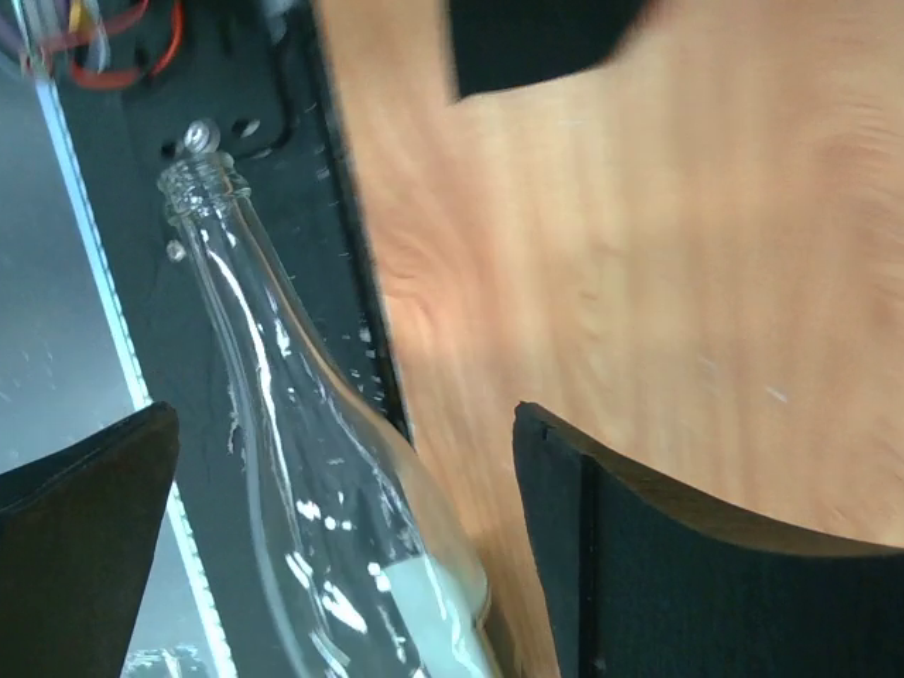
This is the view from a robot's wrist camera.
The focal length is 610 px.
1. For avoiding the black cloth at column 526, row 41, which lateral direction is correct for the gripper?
left
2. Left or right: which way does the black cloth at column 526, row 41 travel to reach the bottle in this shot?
left
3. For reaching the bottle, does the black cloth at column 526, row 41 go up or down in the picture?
down
